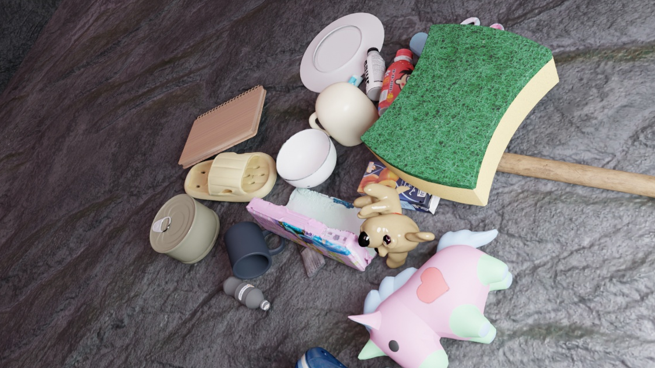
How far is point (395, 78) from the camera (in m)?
0.923
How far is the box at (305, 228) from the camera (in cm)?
88.9
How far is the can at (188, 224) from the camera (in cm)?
109.3
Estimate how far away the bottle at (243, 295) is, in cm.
93.6
